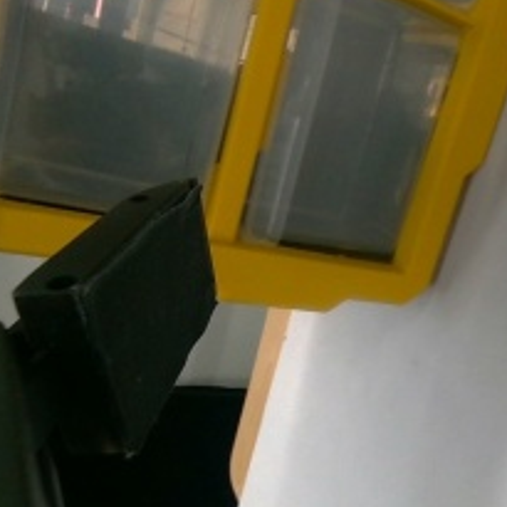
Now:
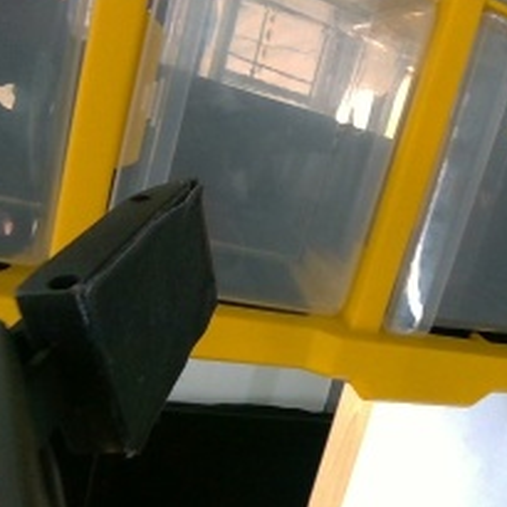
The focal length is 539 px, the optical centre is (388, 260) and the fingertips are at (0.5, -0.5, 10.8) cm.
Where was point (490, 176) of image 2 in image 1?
[327, 107]
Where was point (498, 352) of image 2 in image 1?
[351, 262]
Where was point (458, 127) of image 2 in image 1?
[293, 60]
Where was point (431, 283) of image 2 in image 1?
[279, 198]
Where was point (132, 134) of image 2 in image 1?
out of view
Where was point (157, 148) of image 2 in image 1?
[3, 61]
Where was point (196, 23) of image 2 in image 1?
out of view
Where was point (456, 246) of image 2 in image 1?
[298, 165]
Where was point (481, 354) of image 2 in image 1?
[333, 264]
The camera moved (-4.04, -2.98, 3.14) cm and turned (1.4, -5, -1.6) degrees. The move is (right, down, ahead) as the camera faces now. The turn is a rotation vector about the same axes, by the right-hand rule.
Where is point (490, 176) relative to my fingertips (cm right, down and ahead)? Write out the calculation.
Match in image 1: (327, 107)
Lens distortion: small
Corrected for the turn = (327, 107) rotated by (-1.4, 5, 1.6) degrees = (379, 121)
Shift in x = 379 - 490 = -111 px
Pixels from centre = 379 - 388 = -9 px
Depth = (focal length · move right - pixels from centre · move ahead) / shift = (539 · (-4.04) - (-9) · 3.14) / (-111) = (-2177.56 - (-28.26)) / (-111) = -2149.3 / (-111) = 19.4 cm
Right of the camera = (x - centre x) · depth / focal length = (490 - 388) · 19.4 / 539 = 3.7 cm
Down from the camera = (y - centre y) · depth / focal length = (176 - 260) · 19.4 / 539 = -3.0 cm
From the fingertips = (right, down, depth) - fingertips = (3.7, -3.0, 19.4) - (0.5, -0.5, 10.8) = (3.2, -2.5, 8.6) cm
Is that point where the fingertips would close? no
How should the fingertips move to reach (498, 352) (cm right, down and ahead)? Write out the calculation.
Match in image 1: (351, 262)
Lens distortion: small
Corrected for the turn = (351, 262) rotated by (-1.4, 5, 1.6) degrees = (398, 275)
Shift in x = 398 - 498 = -100 px
Pixels from centre = 398 - 388 = 10 px
Depth = (focal length · move right - pixels from centre · move ahead) / shift = (539 · (-4.04) - 10 · 3.14) / (-100) = (-2177.56 - 31.4) / (-100) = -2208.96 / (-100) = 22.1 cm
Right of the camera = (x - centre x) · depth / focal length = (498 - 388) · 22.1 / 539 = 4.5 cm
Down from the camera = (y - centre y) · depth / focal length = (352 - 260) · 22.1 / 539 = 3.8 cm
From the fingertips = (right, down, depth) - fingertips = (4.5, 3.8, 22.1) - (0.5, -0.5, 10.8) = (4.0, 4.3, 11.3) cm
Is that point where the fingertips would close? no
